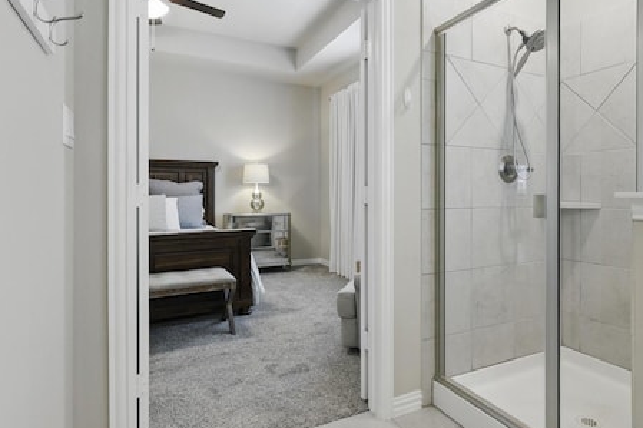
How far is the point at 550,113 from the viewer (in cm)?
151

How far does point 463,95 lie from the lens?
211 cm

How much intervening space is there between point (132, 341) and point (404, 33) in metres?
1.85

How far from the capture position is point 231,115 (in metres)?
5.95

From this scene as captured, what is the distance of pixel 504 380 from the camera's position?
212 centimetres

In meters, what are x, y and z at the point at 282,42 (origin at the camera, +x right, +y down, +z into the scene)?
(-0.48, -2.23, 5.30)

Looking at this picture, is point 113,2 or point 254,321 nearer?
point 113,2

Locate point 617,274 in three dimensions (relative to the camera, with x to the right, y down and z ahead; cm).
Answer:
(160, 33, 205)

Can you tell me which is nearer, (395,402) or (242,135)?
(395,402)

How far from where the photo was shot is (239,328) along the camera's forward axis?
141 inches

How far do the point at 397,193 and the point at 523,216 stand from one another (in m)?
0.66

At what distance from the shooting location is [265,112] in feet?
20.1

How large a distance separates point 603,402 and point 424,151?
5.17ft

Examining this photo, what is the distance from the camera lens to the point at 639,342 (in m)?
0.91

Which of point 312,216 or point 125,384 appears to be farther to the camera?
point 312,216

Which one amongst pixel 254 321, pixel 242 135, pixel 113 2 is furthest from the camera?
pixel 242 135

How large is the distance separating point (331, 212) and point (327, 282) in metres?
1.13

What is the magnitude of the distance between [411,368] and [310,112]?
16.1ft

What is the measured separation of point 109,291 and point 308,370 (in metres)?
1.45

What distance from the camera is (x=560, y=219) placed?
1.51 meters

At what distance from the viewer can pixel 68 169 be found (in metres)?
1.49

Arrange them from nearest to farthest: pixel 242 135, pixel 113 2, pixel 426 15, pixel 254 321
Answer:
pixel 113 2 → pixel 426 15 → pixel 254 321 → pixel 242 135

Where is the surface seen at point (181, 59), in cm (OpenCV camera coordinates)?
(-171, -194, 527)
